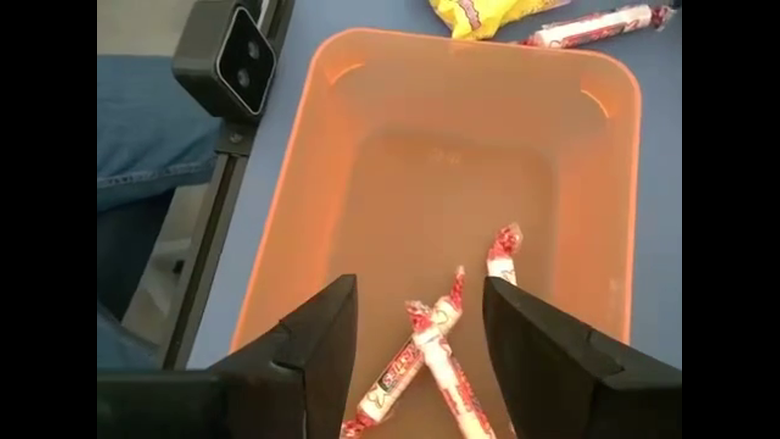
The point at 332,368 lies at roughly 7.5 cm from the camera.
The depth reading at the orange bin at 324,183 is 18.6 cm.
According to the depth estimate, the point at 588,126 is 17.2 cm from the camera.
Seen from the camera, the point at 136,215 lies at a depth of 55.5 cm.
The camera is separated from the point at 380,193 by 21.0 cm.
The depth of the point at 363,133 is 21.5 cm.
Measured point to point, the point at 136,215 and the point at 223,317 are 45.1 cm apart.
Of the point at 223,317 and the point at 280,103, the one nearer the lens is the point at 223,317.
